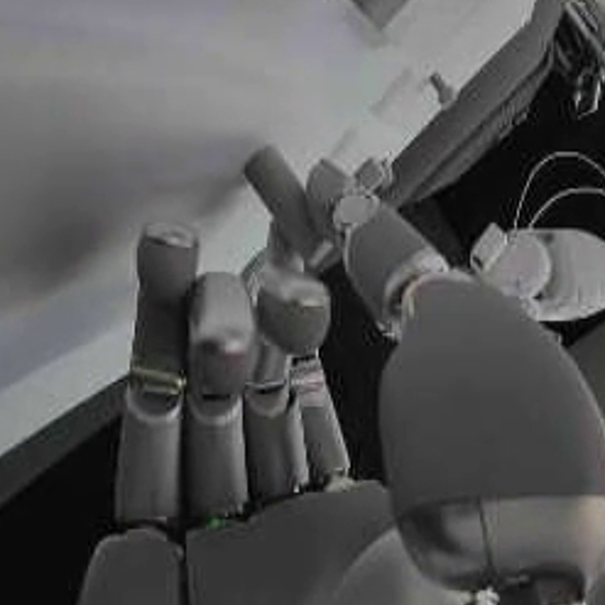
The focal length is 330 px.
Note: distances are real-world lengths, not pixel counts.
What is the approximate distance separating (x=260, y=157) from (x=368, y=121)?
0.108 meters

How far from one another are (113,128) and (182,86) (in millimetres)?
21

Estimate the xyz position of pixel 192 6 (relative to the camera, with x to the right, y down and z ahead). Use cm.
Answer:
(-2.9, -5.7, 6.6)

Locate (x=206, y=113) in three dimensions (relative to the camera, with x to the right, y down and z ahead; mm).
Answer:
(-32, -48, 97)

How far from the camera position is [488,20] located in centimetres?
17.6

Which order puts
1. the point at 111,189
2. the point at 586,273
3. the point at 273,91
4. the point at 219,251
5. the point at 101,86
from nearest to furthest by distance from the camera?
1. the point at 101,86
2. the point at 111,189
3. the point at 273,91
4. the point at 219,251
5. the point at 586,273

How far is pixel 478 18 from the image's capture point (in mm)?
162

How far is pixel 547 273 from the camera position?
35.0cm

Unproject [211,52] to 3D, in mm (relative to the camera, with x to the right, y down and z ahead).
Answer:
(-27, -55, 81)

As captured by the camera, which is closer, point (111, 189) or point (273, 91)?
point (111, 189)

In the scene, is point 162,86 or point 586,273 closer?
point 162,86

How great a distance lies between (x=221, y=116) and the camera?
0.340ft

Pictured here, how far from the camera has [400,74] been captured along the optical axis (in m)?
0.181

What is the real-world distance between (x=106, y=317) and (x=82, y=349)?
0.022 metres

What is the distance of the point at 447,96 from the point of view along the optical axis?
0.190 m

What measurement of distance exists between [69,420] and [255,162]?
0.241 meters

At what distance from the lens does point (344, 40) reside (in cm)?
11.9

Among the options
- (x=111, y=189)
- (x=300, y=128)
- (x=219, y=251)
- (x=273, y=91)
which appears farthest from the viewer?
(x=219, y=251)

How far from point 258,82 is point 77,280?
85 millimetres

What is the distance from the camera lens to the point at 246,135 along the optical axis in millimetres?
123

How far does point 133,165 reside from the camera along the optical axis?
89 millimetres

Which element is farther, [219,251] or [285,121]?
[219,251]
